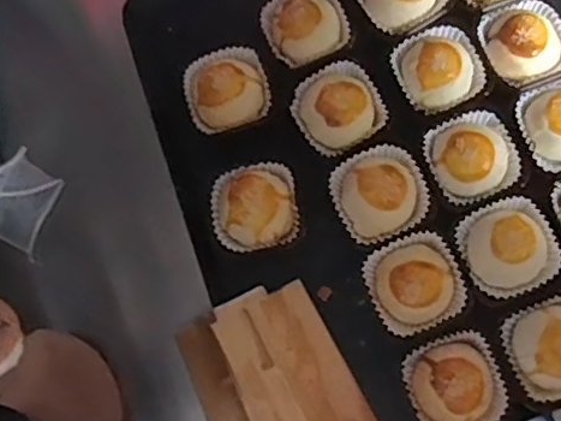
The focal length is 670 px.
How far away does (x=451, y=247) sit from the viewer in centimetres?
50.0

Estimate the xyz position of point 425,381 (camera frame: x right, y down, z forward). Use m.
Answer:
(0.104, 0.123, 0.480)

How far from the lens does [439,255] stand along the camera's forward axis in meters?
0.503

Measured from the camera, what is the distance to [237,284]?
0.545 metres

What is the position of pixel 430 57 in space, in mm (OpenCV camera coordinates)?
(119, -121, 520)

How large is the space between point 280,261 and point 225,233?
0.163 ft

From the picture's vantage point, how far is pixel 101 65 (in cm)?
82.7

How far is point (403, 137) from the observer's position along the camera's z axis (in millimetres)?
524

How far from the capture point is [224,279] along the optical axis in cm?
54.4

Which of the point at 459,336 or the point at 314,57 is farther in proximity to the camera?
the point at 314,57

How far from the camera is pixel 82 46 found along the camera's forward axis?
2.626 feet

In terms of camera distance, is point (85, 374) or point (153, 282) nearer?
point (85, 374)

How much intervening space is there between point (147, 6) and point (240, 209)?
227mm

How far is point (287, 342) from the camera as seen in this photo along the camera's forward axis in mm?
526

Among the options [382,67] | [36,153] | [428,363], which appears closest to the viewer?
[428,363]

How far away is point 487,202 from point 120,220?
54.1cm

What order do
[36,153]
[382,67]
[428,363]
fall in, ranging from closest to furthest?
[428,363]
[382,67]
[36,153]

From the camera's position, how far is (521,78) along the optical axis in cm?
52.4

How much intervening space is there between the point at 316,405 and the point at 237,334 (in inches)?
3.16

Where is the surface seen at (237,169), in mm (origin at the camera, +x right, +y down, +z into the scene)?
(-34, -33, 541)

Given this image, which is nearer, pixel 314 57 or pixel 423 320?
pixel 423 320

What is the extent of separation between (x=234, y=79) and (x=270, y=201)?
105mm

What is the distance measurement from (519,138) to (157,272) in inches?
21.70
